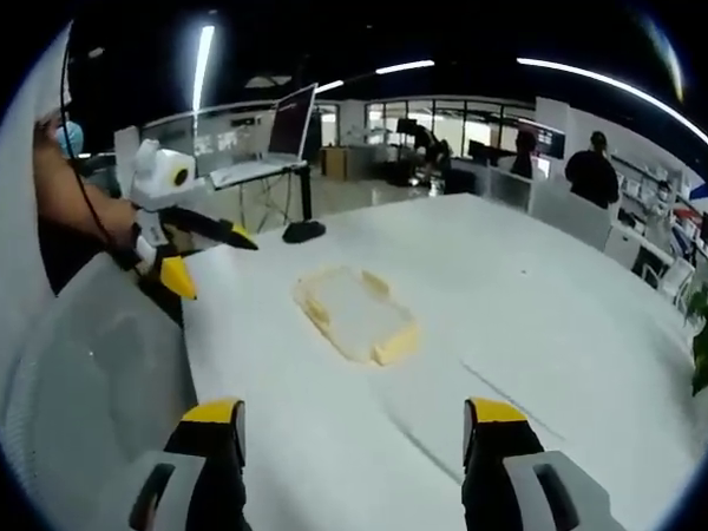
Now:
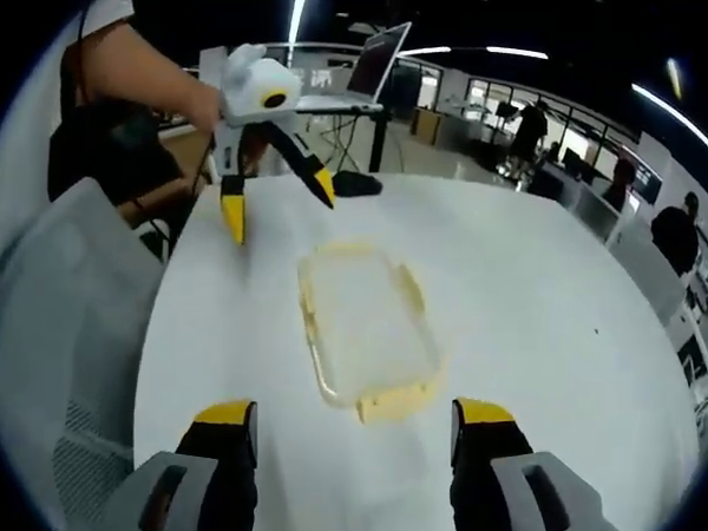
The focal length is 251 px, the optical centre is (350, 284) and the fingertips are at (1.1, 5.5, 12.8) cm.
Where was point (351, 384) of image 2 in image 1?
[361, 345]
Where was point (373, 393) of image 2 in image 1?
[380, 343]
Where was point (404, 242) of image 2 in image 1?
[359, 259]
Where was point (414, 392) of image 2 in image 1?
[404, 338]
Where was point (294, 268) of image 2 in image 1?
[289, 295]
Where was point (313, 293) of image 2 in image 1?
[317, 301]
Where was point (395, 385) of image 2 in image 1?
[390, 336]
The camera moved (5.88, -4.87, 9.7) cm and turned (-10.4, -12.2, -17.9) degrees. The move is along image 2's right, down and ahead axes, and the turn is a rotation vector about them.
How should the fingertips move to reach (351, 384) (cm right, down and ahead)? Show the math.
Same point in image 1: (361, 345)
Lens distortion: small
Without the rotation = (361, 345) rotated by (10.4, 12.2, 17.9) degrees = (402, 309)
Shift in y = 309 - 384 = -75 px
Pixels from centre = 309 - 284 = 25 px
Depth = (focal length * move down - pixels from centre * move ahead) / shift = (251 * (-4.87) - 25 * 9.7) / (-75) = (-1222.37 - 242.5) / (-75) = -1464.87 / (-75) = 19.5 cm
Right of the camera ~ 0.0 cm
Down from the camera ~ 8.2 cm
From the fingertips = (right, down, depth) - fingertips = (0.0, 8.2, 19.5) - (1.1, 5.5, 12.8) = (-1.1, 2.7, 6.7) cm
Between the fingers? no
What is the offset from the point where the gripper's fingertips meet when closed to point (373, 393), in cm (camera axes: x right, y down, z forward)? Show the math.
Same point in image 1: (380, 343)
Lens distortion: too large to triangulate
Depth ~ 18.6 cm
Right of the camera ~ 1.8 cm
Down from the camera ~ 8.7 cm
From the fingertips = (right, down, depth) - fingertips = (1.8, 8.7, 18.6) - (1.1, 5.5, 12.8) = (0.7, 3.2, 5.8) cm
Between the fingers? no
